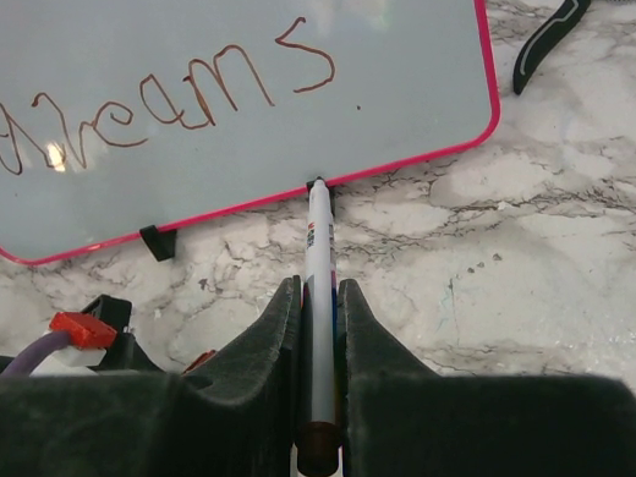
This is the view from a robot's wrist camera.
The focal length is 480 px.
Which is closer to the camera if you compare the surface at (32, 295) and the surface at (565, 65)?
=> the surface at (565, 65)
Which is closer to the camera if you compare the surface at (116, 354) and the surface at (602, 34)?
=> the surface at (116, 354)
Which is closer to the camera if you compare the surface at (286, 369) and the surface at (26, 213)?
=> the surface at (286, 369)
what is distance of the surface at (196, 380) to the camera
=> 3.0 in
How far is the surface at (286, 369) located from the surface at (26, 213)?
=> 15.1 in
